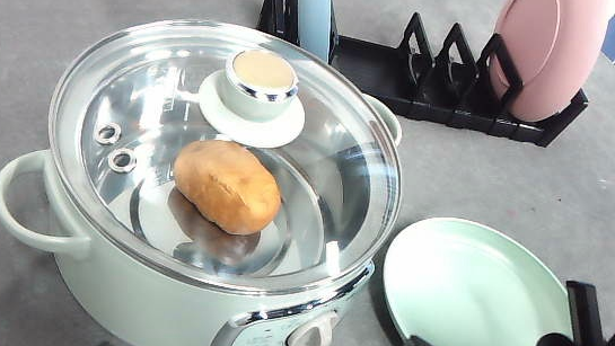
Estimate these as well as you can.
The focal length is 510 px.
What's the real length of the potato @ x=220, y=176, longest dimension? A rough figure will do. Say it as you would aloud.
Eighty-nine millimetres.
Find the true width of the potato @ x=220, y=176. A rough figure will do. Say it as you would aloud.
Sixty-one millimetres.
